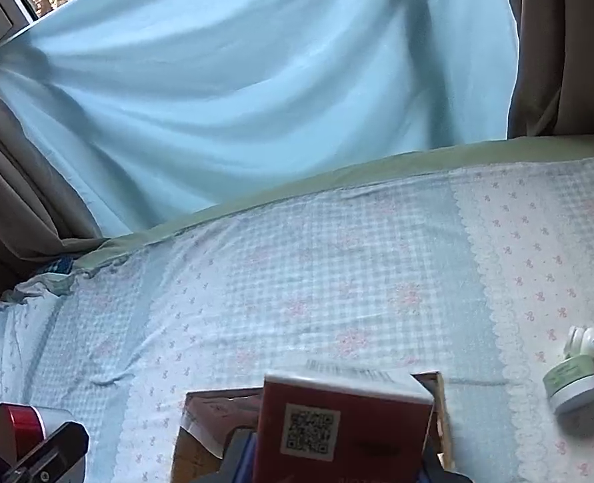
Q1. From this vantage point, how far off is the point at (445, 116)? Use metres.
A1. 0.949 metres

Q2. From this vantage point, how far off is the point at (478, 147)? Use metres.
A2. 0.744 metres

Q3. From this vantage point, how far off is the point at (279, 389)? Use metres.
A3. 0.085 metres

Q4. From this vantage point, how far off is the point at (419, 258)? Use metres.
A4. 0.607 metres

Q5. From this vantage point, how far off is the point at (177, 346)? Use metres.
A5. 0.674 metres

